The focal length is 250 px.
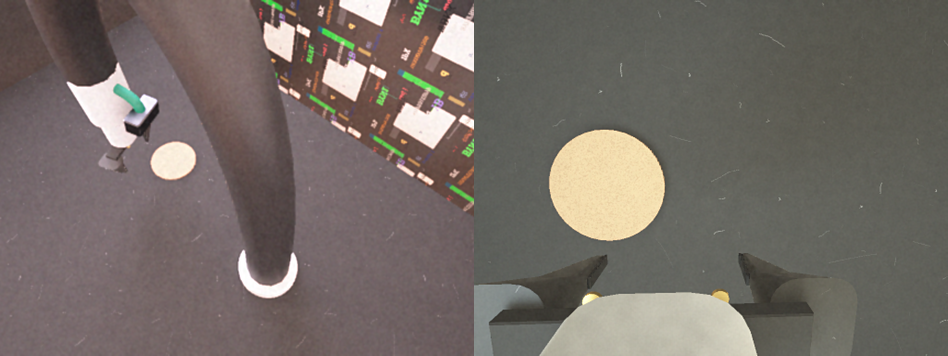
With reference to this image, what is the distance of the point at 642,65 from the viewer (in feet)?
0.608

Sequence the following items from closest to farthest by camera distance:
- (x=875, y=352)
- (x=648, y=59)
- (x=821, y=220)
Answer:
1. (x=648, y=59)
2. (x=821, y=220)
3. (x=875, y=352)

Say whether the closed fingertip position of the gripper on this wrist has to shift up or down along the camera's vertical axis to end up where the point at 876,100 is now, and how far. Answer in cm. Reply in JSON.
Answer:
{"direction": "up", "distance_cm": 10.1}

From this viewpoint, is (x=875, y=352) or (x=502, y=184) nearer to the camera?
(x=502, y=184)

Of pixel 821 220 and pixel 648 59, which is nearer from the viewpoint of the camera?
pixel 648 59

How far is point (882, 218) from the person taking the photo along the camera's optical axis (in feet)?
0.704

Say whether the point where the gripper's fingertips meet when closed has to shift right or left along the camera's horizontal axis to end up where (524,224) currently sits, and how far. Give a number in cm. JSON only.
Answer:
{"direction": "left", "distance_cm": 12.6}

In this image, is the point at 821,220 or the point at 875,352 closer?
the point at 821,220

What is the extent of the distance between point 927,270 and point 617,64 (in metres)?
0.313

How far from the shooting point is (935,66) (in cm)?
20.1

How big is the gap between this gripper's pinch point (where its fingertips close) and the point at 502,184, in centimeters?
15.8

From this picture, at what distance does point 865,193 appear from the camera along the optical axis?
0.690 feet

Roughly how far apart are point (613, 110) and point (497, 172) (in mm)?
98

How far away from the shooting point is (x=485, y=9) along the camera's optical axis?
0.174 metres

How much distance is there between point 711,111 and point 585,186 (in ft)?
0.364

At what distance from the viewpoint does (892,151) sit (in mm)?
207

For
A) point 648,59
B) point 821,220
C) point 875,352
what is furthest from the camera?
point 875,352

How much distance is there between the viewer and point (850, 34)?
0.193 metres

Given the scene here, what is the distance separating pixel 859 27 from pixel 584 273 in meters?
0.243

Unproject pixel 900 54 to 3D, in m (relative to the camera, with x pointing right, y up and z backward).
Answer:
(0.149, 0.097, -0.197)

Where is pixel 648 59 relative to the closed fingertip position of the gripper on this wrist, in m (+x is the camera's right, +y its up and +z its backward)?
(-0.028, 0.126, -0.063)

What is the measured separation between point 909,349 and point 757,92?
27.2cm

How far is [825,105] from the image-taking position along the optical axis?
0.198 metres

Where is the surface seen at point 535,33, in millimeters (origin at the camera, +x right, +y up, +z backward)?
(-124, 102, -178)

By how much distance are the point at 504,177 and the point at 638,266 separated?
0.122m

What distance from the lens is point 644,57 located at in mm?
185

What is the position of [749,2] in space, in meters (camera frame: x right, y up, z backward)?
(0.028, 0.129, -0.185)
